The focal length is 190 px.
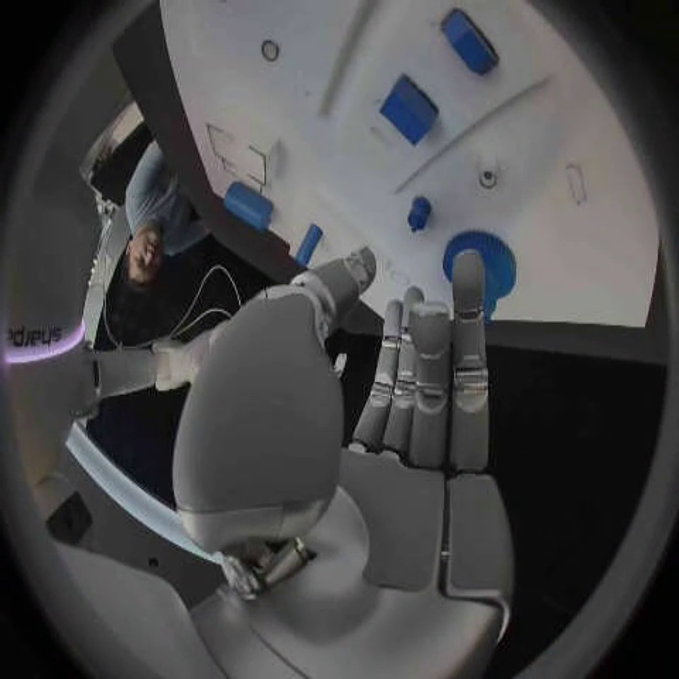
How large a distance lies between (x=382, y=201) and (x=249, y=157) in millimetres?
118

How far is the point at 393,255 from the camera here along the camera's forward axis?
0.193m

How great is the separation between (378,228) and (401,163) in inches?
2.78

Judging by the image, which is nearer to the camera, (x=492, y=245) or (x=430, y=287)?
(x=492, y=245)

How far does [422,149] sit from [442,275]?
0.116 m

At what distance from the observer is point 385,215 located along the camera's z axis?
0.496 ft

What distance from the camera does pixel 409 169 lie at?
98 mm

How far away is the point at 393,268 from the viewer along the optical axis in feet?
0.701

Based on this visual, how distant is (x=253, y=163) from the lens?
0.130 m

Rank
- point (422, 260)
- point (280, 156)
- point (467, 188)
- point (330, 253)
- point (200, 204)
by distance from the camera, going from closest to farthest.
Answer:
point (467, 188) < point (280, 156) < point (422, 260) < point (330, 253) < point (200, 204)

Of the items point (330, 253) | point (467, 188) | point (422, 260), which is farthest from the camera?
point (330, 253)

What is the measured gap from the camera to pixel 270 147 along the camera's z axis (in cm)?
12.1

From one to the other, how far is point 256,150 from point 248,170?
1.33 inches

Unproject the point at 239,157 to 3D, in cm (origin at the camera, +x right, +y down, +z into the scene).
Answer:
(-9.3, -13.2, 13.0)

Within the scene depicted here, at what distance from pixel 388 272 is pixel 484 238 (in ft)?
0.416

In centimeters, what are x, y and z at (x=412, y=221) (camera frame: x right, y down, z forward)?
(5.1, -7.0, 12.7)

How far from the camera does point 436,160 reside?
0.089 m

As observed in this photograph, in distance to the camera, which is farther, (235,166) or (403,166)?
(235,166)

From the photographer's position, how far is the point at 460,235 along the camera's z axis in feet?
0.405

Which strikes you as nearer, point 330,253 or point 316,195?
point 316,195

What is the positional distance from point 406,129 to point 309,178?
112mm

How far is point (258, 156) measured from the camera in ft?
0.396

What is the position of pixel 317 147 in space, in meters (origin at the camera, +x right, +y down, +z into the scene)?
(-0.019, -0.115, 0.117)
